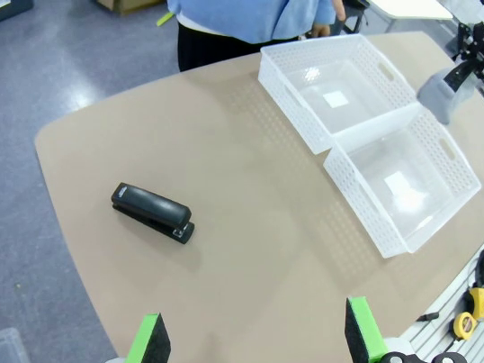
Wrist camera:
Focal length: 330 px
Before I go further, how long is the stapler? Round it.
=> 5 inches
